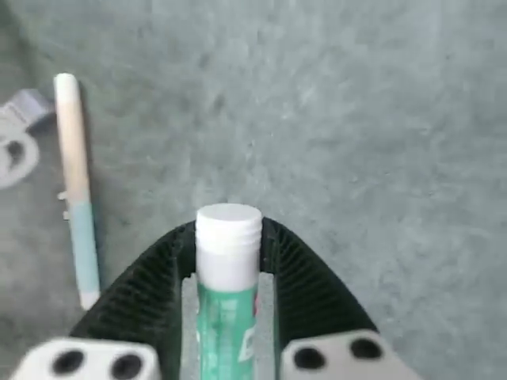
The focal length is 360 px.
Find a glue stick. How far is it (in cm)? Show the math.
Pixel: (227, 227)
Edge pixels: (198, 291), (257, 291)
Span in pixels = 257 - 198 = 59 px
True span ≈ 2.0 cm
Depth = focal length * true span / span in pixels = 360 * 2.0 / 59 = 12.2 cm
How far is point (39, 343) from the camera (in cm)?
23.7
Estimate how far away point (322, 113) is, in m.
0.202
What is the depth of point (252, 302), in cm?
12.6
